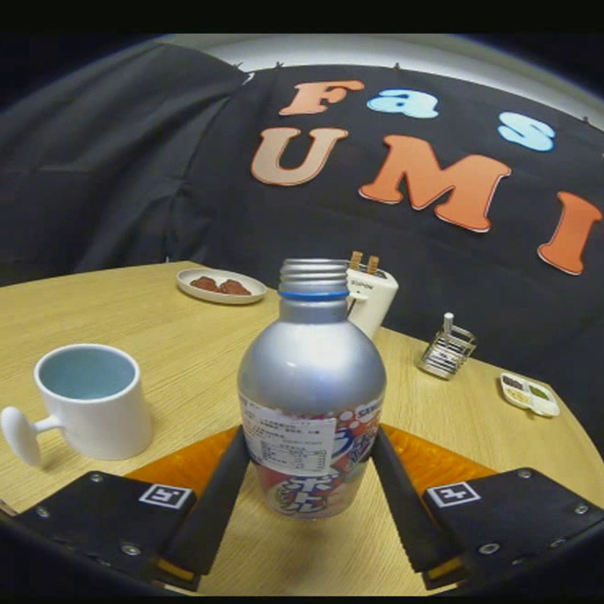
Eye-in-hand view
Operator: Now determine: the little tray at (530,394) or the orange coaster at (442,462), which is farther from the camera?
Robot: the little tray
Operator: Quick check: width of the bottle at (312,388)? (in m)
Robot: 0.061m
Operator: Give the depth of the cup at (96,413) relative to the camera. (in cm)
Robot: 13.8cm
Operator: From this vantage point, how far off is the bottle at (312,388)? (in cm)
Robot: 10.6cm
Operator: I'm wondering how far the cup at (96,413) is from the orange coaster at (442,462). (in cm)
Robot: 18.8cm
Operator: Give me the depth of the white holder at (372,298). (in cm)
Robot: 51.5cm
